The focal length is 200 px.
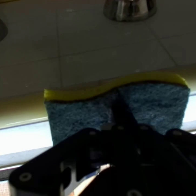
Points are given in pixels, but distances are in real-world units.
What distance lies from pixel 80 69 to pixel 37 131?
0.07 metres

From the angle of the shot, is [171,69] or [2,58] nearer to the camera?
[171,69]

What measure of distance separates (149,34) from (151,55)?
40mm

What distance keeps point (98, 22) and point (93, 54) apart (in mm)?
72

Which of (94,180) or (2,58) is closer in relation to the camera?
(94,180)

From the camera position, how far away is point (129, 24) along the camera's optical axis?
24.9 cm

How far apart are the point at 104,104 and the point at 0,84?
0.352 feet

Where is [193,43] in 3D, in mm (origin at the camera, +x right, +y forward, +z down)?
(97, 212, -56)

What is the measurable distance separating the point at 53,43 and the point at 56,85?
76 mm

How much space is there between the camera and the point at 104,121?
17.0cm

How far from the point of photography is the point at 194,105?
0.20m

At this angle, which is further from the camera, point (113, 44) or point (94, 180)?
point (113, 44)

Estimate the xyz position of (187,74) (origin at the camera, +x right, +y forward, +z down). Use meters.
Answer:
(0.079, 0.185, -0.021)

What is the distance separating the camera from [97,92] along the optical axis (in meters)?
0.16

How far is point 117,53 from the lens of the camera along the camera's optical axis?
0.691 feet

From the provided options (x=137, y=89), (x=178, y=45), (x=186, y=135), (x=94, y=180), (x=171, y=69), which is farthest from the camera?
(x=178, y=45)

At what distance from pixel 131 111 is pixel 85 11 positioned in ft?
0.61

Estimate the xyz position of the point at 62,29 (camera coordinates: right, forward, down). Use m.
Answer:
(-0.046, 0.257, -0.090)

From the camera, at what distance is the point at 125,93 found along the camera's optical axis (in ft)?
0.51

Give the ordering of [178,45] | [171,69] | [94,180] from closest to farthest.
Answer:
[94,180]
[171,69]
[178,45]

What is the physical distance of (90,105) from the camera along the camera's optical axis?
0.16 meters

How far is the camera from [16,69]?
20.6 cm

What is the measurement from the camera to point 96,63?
0.20 meters
